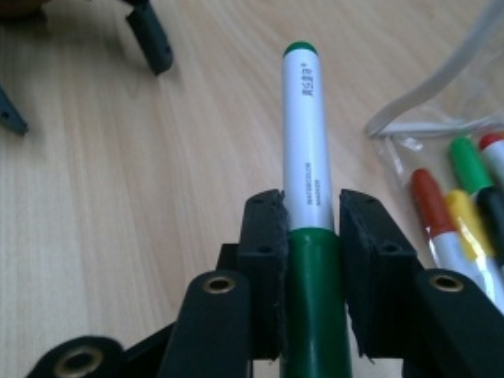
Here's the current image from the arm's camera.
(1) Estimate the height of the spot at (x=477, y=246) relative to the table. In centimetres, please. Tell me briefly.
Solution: It's 1.6 cm up.
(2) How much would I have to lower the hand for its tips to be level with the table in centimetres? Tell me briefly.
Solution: The drop is 9.0 cm.
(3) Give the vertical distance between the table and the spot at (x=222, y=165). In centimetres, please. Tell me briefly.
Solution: It's 0.0 cm up.
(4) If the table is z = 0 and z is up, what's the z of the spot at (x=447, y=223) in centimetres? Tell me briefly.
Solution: It's 1.6 cm up.
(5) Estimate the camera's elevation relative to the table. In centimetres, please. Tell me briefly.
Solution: It's 18.4 cm up.
